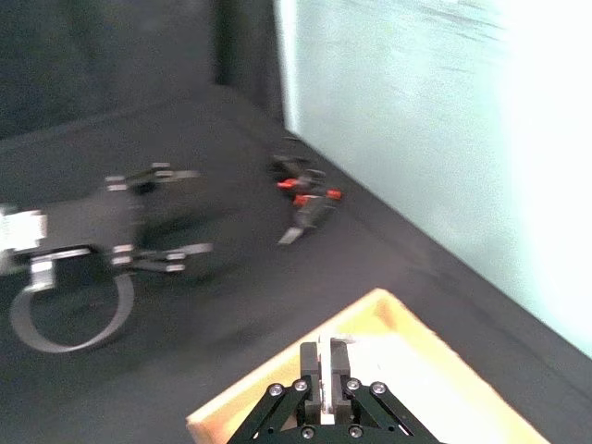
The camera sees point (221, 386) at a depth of 0.330 m.
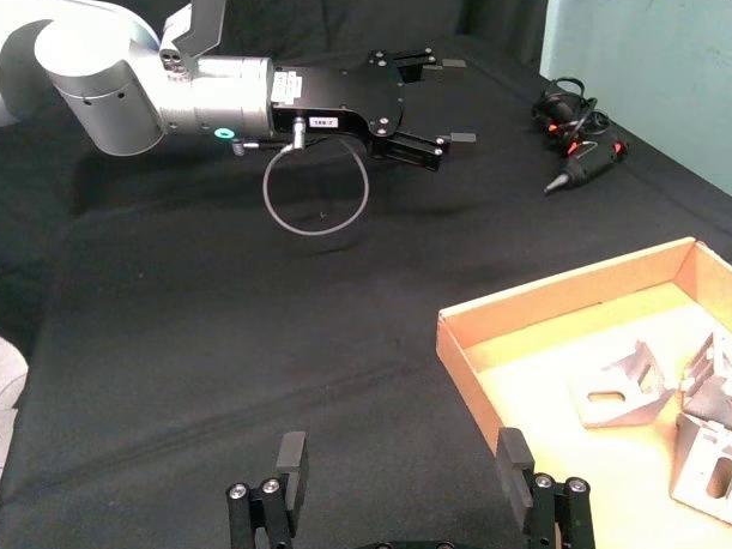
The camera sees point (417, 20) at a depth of 0.817 m.
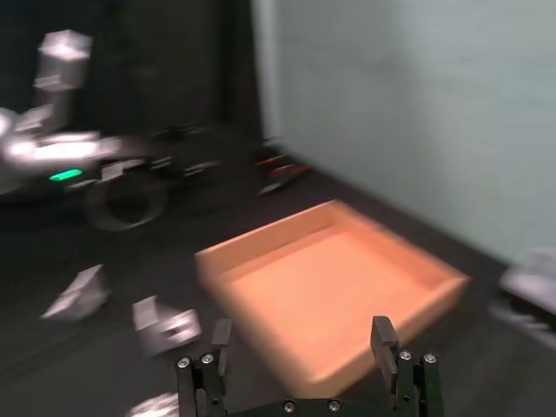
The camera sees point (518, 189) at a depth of 0.639 m.
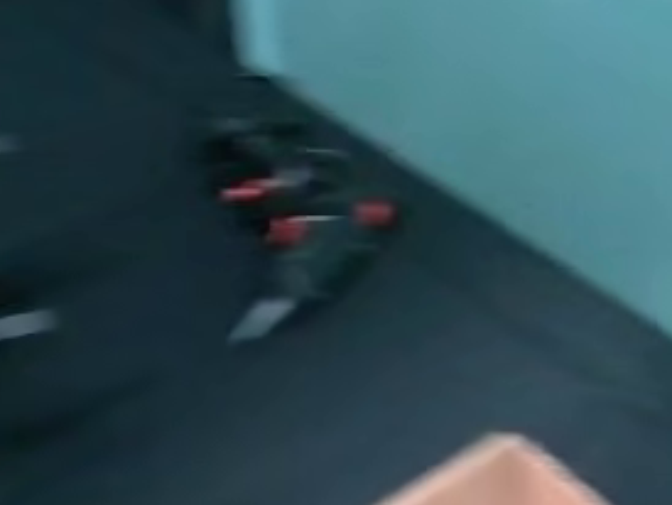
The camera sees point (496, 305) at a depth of 0.476 m.
